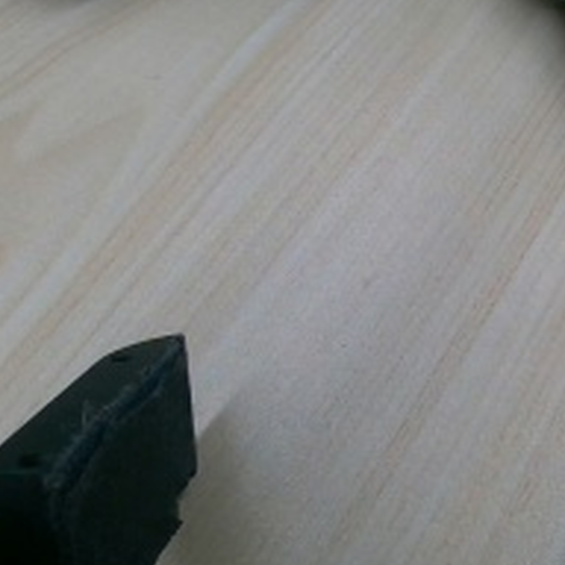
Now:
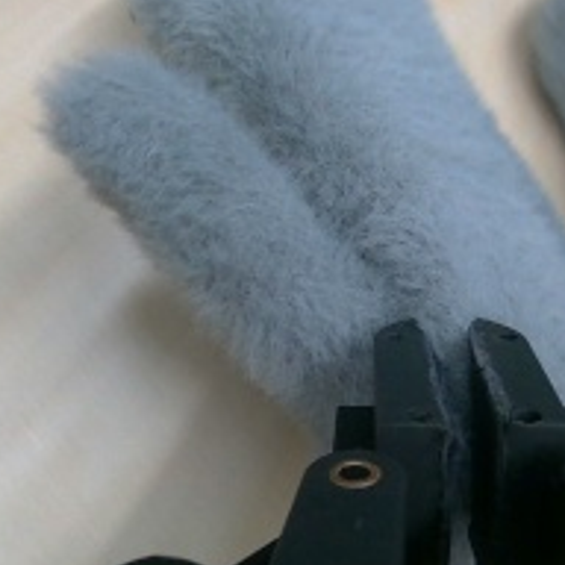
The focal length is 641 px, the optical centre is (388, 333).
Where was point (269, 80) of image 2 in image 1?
out of view
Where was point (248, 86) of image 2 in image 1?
out of view
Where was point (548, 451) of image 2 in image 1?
on the gripper
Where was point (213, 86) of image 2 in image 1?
out of view
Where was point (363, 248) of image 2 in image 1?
out of view
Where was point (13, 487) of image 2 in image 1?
out of view
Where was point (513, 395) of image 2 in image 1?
on the gripper
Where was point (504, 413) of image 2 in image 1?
on the gripper
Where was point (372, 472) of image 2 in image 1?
on the gripper
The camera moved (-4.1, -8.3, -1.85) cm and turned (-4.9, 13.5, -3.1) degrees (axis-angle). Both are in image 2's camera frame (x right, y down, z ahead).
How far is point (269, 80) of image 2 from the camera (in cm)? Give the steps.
Match in image 1: out of view, so can't triangulate
Estimated depth ≈ 13.4 cm
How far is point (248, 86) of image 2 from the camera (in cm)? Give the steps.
Match in image 1: out of view, so can't triangulate
Estimated depth ≈ 13.4 cm
